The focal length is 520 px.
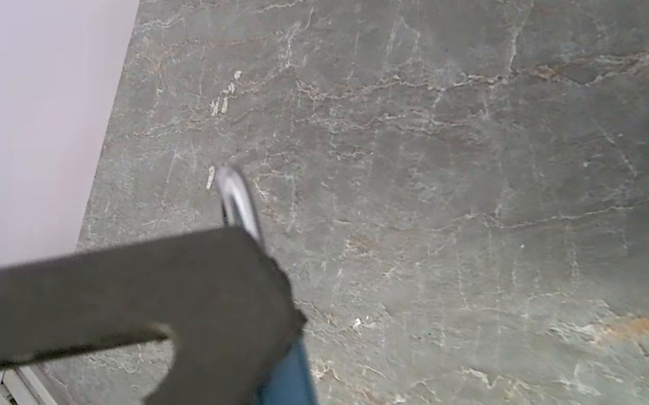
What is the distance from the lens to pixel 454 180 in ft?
0.849

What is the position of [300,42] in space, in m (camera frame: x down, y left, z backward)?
(-0.092, 0.016, -0.346)

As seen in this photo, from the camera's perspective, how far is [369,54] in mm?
308

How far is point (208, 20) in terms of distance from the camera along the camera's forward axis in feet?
1.360

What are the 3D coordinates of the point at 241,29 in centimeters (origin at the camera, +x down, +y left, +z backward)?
(-11.1, 5.9, -38.6)

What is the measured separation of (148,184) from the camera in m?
0.431

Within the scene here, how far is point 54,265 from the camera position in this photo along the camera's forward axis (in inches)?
2.39

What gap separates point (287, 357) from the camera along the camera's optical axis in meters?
0.068

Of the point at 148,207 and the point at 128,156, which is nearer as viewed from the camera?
the point at 148,207

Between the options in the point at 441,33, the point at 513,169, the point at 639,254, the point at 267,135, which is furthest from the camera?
the point at 267,135

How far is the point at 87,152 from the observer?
52.0 centimetres

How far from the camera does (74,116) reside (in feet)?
1.660

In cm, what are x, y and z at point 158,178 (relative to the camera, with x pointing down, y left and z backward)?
(-1.6, 13.3, -42.2)

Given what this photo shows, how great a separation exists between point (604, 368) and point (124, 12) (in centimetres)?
48.8

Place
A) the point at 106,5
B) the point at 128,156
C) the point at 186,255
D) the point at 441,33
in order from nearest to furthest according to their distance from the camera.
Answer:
the point at 186,255 → the point at 441,33 → the point at 128,156 → the point at 106,5

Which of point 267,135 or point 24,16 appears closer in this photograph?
point 267,135

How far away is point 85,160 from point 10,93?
0.270ft

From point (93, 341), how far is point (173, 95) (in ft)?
1.279

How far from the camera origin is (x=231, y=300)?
0.212 ft

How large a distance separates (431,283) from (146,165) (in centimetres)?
27.8

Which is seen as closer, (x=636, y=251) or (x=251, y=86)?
(x=636, y=251)

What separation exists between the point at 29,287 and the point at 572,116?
22.4 centimetres

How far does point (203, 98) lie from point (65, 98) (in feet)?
0.593
